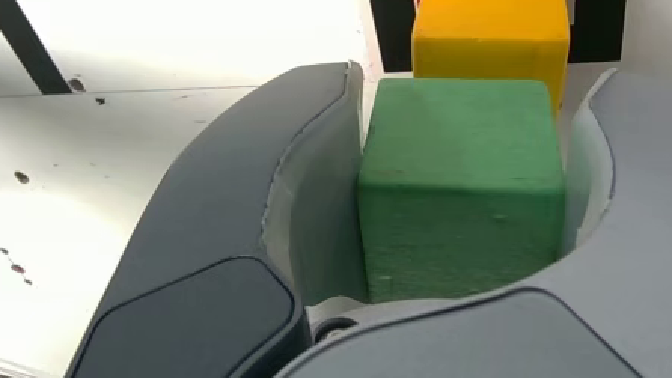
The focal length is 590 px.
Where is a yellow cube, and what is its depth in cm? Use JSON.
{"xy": [488, 24], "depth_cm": 15.4}
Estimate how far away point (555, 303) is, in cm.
6.0
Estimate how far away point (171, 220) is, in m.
0.082
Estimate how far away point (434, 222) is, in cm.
11.1
